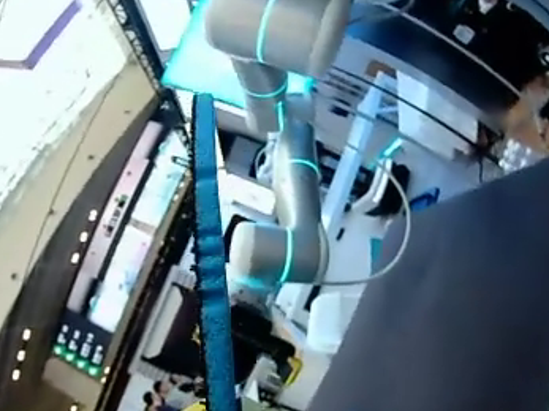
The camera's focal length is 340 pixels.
The distance from the camera to point (x=60, y=248) is 17.0 ft.
The camera depth at point (x=127, y=10) is 13.5 ft.
Of point (x=102, y=52) and point (x=489, y=160), the shallower in depth is point (x=489, y=160).
Along the camera's viewing axis, point (x=388, y=64) is 6.1 ft out.
Point (x=298, y=391) sits 7.6 ft from the camera.
The z-distance from the camera to point (x=478, y=286) is 1.6 ft.
